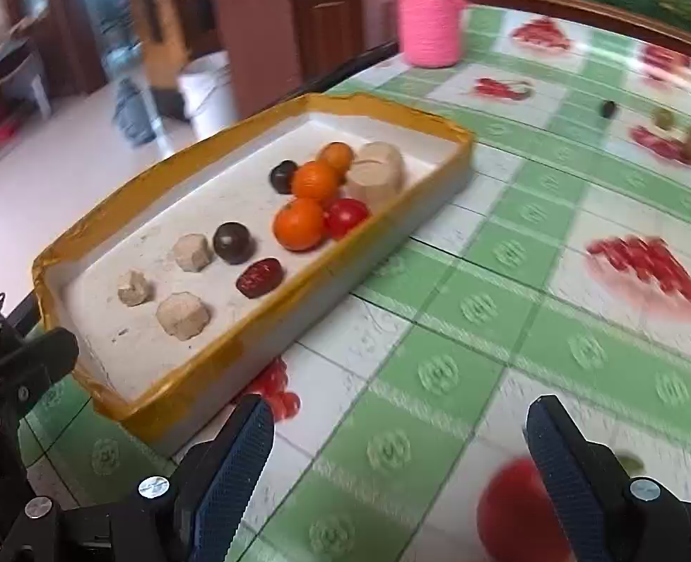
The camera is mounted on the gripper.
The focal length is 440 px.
Along the camera's viewing axis, point (x=126, y=254) is 30.2cm out.
The distance between the camera and point (x=257, y=51) comes out to 147.8cm.
Point (x=595, y=329) lies at a distance from point (x=326, y=170) of about 20.3cm.
The distance of point (x=210, y=389) from point (x=381, y=425) is about 8.2cm.
The depth of point (x=457, y=552) is 15.4cm.
The distance from the camera to point (x=210, y=389) is 19.1cm.
